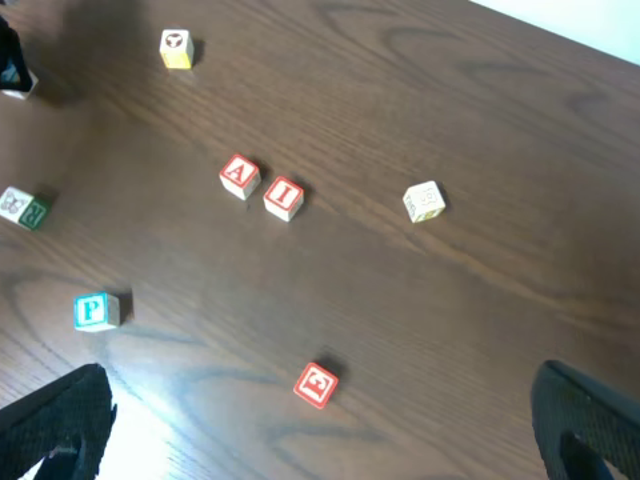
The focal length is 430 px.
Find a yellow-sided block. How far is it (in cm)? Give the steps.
Position in the image: (178, 46)
Endpoints: (176, 30), (176, 68)
Span in pixels = 68 - 30 = 38 px
True span ≈ 4.3 cm
Depth = focal length × true span / span in pixels = 430 × 4.3 / 38 = 48.7 cm
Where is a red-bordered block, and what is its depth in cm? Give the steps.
Position in the image: (314, 388)
Endpoints: (300, 376), (331, 395)
Span in pixels = √((331 - 300)² + (395 - 376)²) = 36 px
True span ≈ 3.2 cm
Depth = focal length × true span / span in pixels = 430 × 3.2 / 36 = 38.2 cm
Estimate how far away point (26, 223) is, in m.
0.44
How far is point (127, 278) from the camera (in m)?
0.44
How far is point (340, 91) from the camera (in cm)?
51.5
